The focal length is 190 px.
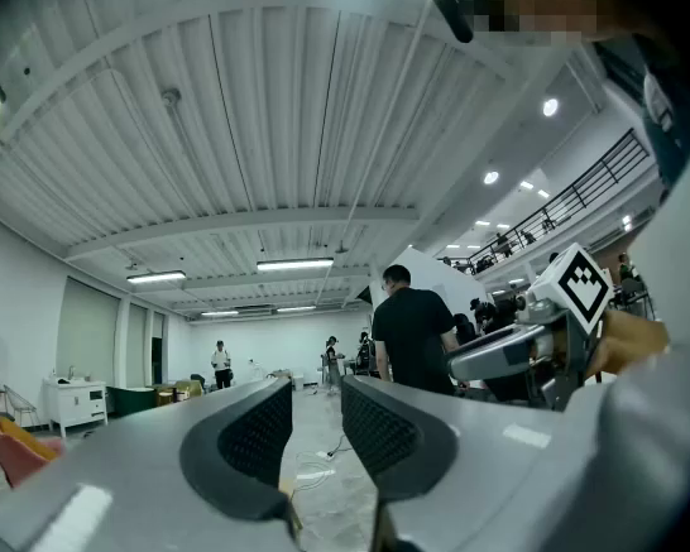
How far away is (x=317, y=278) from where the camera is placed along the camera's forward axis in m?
4.018

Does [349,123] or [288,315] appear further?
[288,315]

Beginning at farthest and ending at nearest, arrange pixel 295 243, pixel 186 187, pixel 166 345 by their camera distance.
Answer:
pixel 166 345 → pixel 295 243 → pixel 186 187

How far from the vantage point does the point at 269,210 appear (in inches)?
82.06

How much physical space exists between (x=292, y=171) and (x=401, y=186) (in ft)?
4.258

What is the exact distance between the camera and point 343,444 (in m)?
1.968

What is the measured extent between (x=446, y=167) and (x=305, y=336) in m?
5.155

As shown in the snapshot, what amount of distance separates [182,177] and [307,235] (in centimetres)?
180.9

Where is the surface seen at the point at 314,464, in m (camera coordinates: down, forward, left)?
(2.079, 1.528, 0.275)

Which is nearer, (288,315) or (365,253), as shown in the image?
(365,253)

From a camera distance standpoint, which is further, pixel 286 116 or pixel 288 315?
pixel 288 315

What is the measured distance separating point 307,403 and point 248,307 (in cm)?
294.4

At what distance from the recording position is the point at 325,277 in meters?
3.999

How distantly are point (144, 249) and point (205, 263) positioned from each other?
3.471 ft

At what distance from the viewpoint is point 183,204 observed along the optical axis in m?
1.617

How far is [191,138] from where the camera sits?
41.70 inches

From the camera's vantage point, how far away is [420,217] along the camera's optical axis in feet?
8.377

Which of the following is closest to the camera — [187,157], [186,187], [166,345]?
[187,157]

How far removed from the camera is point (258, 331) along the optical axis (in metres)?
5.125

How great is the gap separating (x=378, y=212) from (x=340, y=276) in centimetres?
197.1

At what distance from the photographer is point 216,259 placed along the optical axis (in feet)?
9.352

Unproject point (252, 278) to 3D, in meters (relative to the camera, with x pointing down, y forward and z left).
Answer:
(0.038, 3.660, 1.922)

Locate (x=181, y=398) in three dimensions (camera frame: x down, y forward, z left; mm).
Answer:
(1468, 1510, 1921)
